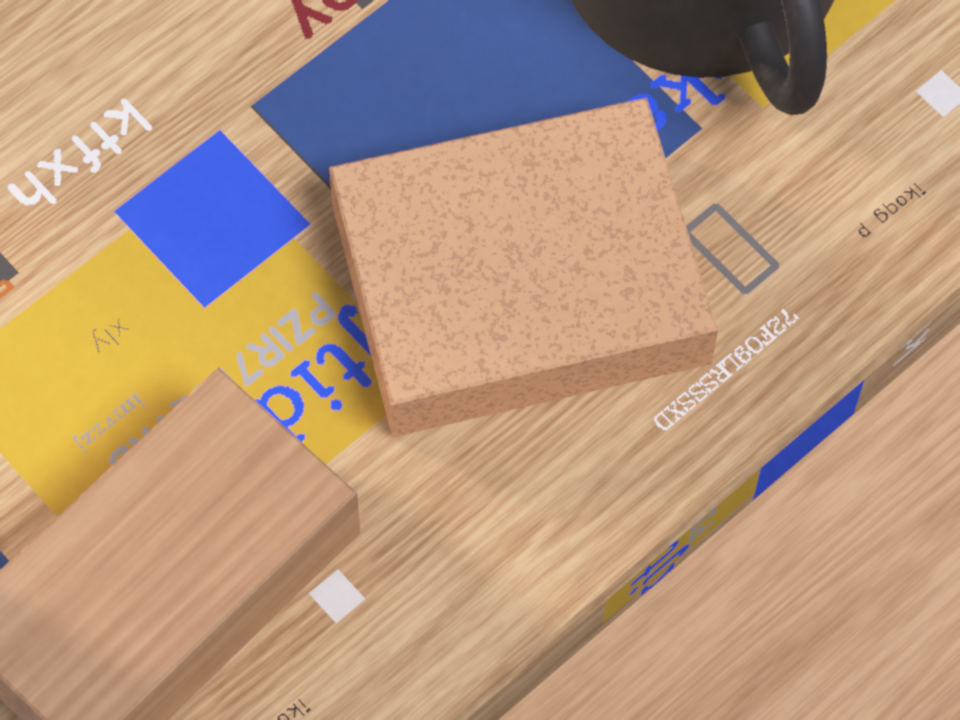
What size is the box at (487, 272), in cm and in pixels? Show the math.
Physical size ≈ 9.1 cm
Edges: (358, 302), (686, 227)
Size in pixels = √((686 − 358)² + (302 − 227)²) = 336 px
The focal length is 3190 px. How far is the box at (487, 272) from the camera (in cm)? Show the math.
Distance from the camera = focal length × physical size / size in pixels = 3190 × 9.1 / 336 = 86.4 cm
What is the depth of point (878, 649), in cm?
177.4
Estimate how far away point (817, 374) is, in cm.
87.4
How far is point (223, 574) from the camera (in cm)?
81.6
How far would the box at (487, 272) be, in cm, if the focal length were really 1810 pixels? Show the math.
Distance from the camera = focal length × physical size / size in pixels = 1810 × 9.1 / 336 = 49.0 cm
